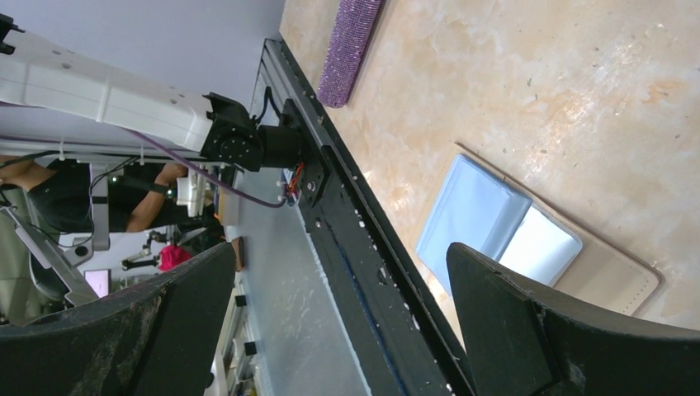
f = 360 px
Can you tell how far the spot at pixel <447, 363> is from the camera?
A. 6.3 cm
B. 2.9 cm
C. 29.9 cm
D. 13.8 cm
C. 29.9 cm

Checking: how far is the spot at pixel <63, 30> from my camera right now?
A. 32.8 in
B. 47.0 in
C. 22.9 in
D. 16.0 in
C. 22.9 in

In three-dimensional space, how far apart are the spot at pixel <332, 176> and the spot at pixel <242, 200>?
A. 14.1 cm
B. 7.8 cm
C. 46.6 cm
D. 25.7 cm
C. 46.6 cm

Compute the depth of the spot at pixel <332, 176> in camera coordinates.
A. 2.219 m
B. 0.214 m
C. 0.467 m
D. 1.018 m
C. 0.467 m

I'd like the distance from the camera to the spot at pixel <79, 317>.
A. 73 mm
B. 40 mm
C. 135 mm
A. 73 mm

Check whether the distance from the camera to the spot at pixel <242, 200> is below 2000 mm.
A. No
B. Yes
B. Yes

